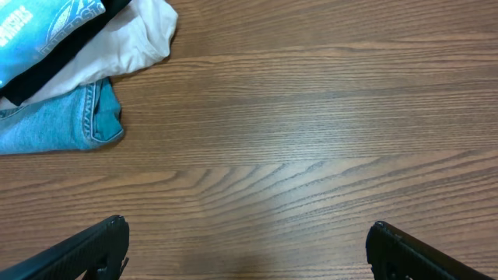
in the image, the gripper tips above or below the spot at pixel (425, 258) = above
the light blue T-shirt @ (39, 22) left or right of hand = left
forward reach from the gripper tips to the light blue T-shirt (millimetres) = 191
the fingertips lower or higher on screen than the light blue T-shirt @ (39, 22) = lower
